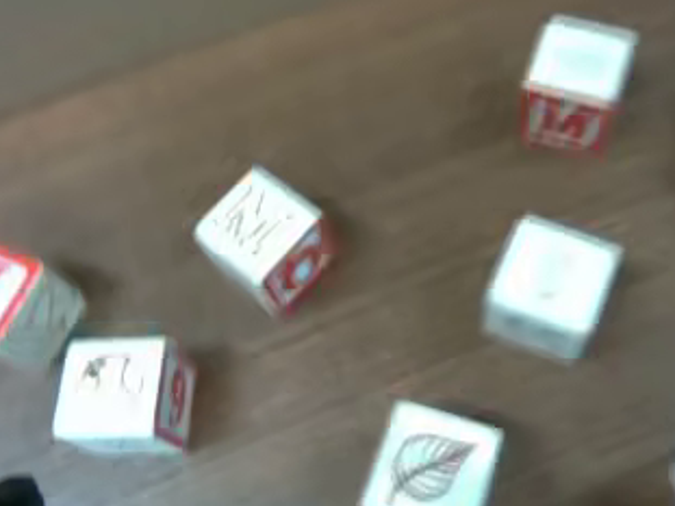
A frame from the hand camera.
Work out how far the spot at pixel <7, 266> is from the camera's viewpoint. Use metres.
0.244
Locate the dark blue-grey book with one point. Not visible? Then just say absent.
absent
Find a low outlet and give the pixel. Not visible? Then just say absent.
absent
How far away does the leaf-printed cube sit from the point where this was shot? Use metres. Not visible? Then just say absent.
0.187
